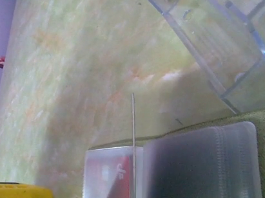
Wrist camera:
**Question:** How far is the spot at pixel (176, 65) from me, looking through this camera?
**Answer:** 16.1 centimeters

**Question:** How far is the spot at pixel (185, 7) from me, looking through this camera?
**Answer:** 16.8 centimeters

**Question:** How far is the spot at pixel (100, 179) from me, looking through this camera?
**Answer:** 17.7 centimeters

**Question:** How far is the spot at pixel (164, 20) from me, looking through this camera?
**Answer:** 18.3 centimeters

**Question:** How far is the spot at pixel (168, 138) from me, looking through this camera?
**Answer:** 13.5 centimeters

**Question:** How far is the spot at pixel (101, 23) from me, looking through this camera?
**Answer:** 25.6 centimeters

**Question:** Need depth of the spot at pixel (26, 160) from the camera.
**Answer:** 33.7 centimeters

